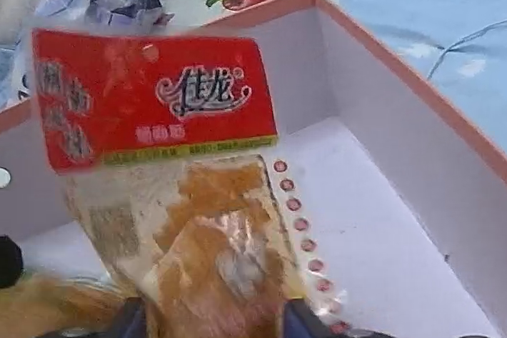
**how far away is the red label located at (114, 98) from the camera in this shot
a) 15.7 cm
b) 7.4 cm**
a

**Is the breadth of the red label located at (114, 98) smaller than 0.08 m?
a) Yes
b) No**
a

